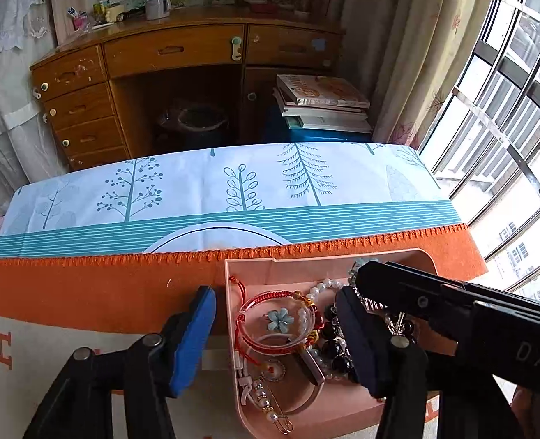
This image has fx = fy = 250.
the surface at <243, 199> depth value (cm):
27.1
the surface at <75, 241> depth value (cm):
21.7
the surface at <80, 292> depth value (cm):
18.7
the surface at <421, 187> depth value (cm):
31.8
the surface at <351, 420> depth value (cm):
13.6
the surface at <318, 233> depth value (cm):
25.5
